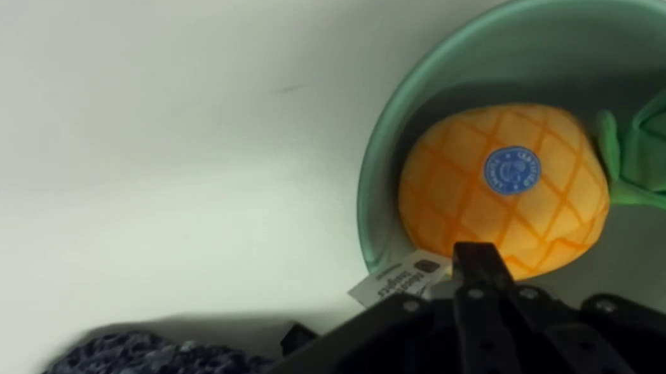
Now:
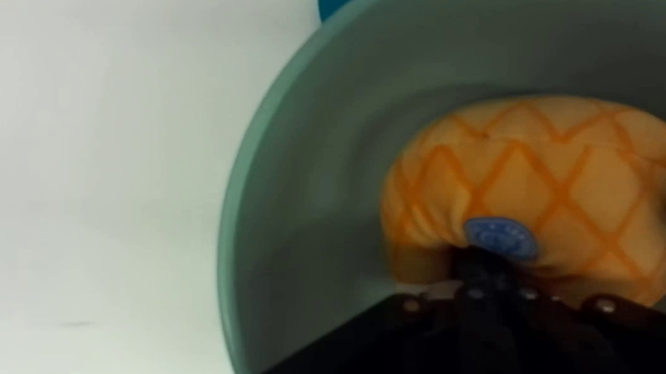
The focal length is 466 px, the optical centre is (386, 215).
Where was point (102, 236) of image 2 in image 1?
[292, 9]
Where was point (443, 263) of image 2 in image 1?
moved
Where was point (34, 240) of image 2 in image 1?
[240, 25]
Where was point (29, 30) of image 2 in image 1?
out of view
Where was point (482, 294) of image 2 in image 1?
on the gripper
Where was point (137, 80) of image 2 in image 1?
out of view
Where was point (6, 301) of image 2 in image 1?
[234, 82]
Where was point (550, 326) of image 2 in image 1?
on the gripper
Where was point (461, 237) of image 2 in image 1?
moved
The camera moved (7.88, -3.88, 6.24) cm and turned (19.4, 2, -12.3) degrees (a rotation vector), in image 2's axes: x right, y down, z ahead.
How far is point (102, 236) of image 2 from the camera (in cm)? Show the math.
Match in image 1: (292, 9)
Lens distortion: small
Without the rotation = (292, 9) rotated by (-19.4, -2, 12.3) degrees = (310, 162)
Disparity in x = 310 - 102 = 208 px
Pixels from centre = 310 - 386 = -76 px
Depth = (focal length · move right - pixels from centre · move ahead) / disparity = (466 · 7.88 - (-76) · 6.24) / 208 = (3672.08 - (-474.24)) / 208 = 4146.32 / 208 = 19.9 cm
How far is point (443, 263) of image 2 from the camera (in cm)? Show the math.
Match in image 1: it moved, so can't triangulate
Depth by eye ≈ 16.2 cm
